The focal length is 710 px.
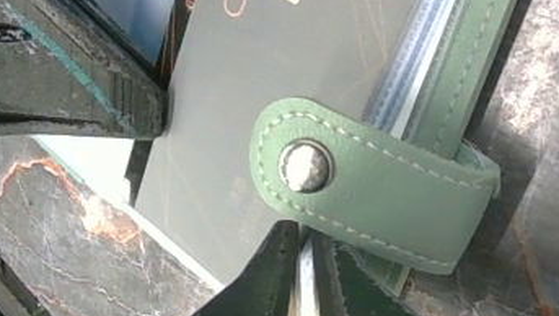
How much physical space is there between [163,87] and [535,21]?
3.44 inches

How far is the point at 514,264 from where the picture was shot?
13.0 centimetres

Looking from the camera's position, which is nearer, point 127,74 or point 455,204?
point 455,204

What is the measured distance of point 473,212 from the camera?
0.121 m

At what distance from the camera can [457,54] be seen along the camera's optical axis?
0.414 feet

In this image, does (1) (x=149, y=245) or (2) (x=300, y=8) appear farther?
(1) (x=149, y=245)

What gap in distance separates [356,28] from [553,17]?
3.6 cm

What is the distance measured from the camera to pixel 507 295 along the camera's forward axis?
13.1cm

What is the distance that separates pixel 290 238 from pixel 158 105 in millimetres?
55

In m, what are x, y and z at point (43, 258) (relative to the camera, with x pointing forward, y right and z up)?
(0.238, -0.078, -0.033)

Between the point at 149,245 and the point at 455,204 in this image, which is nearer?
the point at 455,204

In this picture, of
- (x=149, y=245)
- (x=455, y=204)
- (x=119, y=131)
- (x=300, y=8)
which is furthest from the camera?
(x=149, y=245)

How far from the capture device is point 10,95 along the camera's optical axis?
161 mm

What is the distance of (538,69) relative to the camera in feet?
0.401

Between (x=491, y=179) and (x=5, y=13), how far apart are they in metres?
0.106

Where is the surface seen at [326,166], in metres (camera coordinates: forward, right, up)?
(0.128, 0.009, -0.002)

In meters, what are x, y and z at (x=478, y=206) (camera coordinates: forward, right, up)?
(0.121, 0.035, -0.008)

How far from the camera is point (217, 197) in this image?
0.541ft

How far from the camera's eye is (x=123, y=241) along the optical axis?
20.8 centimetres

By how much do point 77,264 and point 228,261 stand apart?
7.9 cm

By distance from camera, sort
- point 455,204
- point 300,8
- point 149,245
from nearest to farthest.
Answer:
point 455,204, point 300,8, point 149,245

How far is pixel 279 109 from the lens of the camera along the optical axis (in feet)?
0.462
